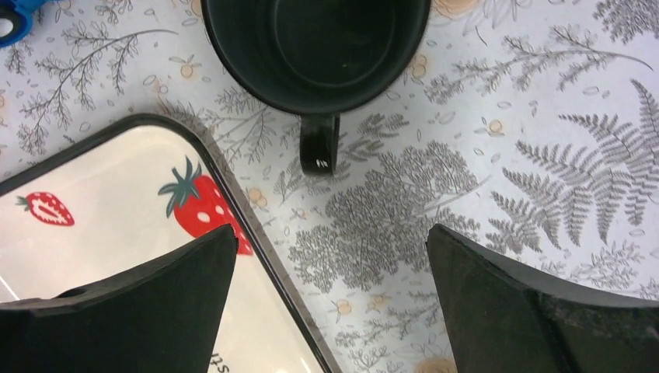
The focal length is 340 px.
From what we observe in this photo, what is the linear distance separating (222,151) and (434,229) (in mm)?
166

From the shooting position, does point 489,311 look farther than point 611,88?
No

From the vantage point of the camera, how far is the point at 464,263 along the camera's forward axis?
0.352ft

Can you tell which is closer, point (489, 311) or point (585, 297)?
point (585, 297)

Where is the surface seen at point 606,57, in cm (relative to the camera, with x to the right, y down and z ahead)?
(16.5, -8.0, 20.0)

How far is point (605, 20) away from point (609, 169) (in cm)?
9.3

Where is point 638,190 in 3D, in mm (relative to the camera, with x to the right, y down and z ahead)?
(207, 0, 225)

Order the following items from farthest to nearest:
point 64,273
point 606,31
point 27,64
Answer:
point 64,273 > point 27,64 > point 606,31

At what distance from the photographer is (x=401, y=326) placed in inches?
11.04

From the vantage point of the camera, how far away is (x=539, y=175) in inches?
8.96

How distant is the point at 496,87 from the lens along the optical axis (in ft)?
0.695

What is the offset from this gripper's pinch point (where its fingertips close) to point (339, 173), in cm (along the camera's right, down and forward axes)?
(0.6, -3.0, 9.2)

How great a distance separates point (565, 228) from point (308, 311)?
0.207 m

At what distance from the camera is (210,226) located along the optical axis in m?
0.261

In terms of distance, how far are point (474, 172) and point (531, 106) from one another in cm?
5.4

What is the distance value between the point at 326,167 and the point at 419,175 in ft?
0.322

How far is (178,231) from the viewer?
26.6 centimetres

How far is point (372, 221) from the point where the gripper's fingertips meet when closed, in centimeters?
10.6

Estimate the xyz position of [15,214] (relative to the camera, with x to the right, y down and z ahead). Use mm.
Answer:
(-263, 20, 276)

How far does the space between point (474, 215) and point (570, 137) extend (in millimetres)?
79

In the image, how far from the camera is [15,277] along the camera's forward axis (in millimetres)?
298

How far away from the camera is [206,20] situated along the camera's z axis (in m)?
0.134

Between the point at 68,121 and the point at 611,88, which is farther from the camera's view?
the point at 68,121

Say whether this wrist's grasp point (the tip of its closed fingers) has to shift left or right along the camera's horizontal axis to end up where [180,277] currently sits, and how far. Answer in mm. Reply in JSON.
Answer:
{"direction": "left", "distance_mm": 43}

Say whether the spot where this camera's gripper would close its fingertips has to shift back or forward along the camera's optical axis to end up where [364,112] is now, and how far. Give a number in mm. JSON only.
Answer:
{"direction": "forward", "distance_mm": 76}

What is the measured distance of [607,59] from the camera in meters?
0.201

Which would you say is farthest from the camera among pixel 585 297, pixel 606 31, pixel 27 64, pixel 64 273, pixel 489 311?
pixel 64 273
